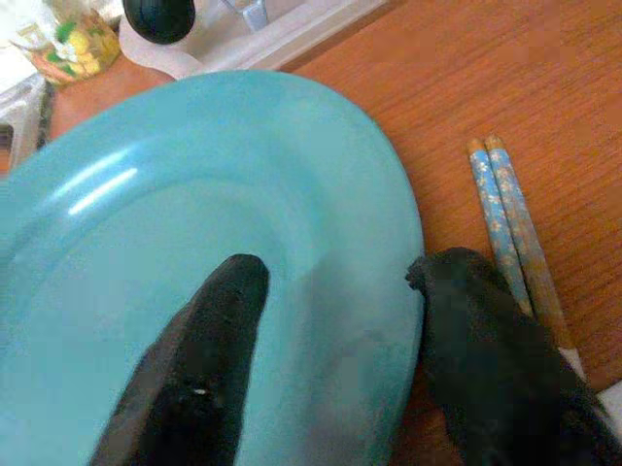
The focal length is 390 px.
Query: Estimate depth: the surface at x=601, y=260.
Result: about 11.5 centimetres
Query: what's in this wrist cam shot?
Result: A close-up of a wooden table with a teal plate between two dark gripper fingers, a pair of patterned chopsticks to the right, and some partly visible items at the top left.
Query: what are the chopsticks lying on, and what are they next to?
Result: They're on the wooden table, to the right of the teal plate.
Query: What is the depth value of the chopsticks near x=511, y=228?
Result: about 12.8 centimetres
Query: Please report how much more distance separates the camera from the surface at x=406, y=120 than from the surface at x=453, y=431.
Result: about 10.3 centimetres
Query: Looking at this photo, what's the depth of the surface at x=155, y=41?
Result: about 27.7 centimetres
